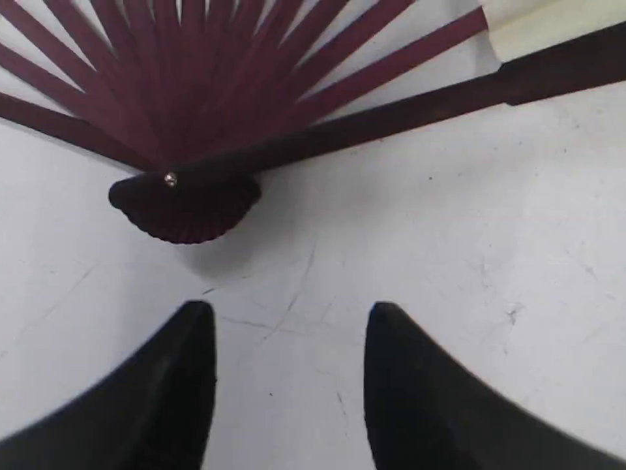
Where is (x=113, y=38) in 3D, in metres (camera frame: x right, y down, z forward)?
(-0.073, -0.072, 0.209)

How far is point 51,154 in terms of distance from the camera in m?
0.231

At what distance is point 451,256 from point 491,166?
0.110 feet

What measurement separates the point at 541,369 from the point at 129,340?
0.155 metres

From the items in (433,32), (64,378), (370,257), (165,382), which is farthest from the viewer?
(64,378)

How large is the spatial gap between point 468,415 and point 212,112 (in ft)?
0.486

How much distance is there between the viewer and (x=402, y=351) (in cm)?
9.5

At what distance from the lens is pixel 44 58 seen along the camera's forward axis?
22.3 centimetres

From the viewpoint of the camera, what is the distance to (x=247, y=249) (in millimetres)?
223

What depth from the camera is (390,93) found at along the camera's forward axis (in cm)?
20.3

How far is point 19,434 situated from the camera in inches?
2.68

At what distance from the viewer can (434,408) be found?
0.078 m

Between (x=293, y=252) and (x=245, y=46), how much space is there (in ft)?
0.249

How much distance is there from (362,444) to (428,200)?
9.4cm

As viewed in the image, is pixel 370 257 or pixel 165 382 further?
pixel 370 257

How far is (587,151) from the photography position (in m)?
0.195

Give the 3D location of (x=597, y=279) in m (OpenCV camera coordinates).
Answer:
(0.094, 0.014, 0.201)

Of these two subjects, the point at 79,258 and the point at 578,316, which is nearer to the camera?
the point at 578,316

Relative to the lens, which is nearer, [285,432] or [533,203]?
[533,203]

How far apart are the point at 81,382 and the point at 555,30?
22.0cm

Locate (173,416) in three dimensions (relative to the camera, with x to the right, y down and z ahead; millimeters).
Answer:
(-20, 25, 84)

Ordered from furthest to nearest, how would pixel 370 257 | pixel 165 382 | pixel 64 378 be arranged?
1. pixel 64 378
2. pixel 370 257
3. pixel 165 382

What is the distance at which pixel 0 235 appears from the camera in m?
0.241
